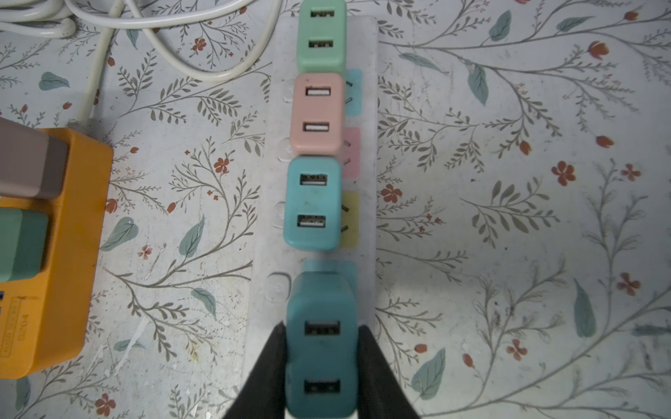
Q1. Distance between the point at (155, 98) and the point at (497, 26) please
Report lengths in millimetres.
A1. 303

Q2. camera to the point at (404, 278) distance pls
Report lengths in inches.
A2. 6.7

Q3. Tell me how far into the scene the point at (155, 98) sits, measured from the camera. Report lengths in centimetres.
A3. 21.0

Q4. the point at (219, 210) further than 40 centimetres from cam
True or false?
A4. False.

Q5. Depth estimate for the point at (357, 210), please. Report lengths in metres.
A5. 0.150

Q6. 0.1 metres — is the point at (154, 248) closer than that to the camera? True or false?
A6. False.

